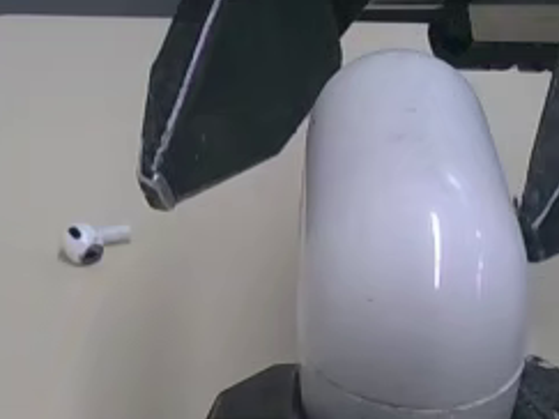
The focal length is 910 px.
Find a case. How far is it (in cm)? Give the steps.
Location: (415, 270)
Edges: (297, 306), (525, 312)
Size in the image = √((525 − 297)² + (312 − 306)²) = 228 px
True size ≈ 2.0 cm
Distance = focal length × true size / size in the image = 910 × 2.0 / 228 = 8.0 cm
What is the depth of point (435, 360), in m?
0.075
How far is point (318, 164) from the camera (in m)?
0.089
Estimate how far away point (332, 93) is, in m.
0.095
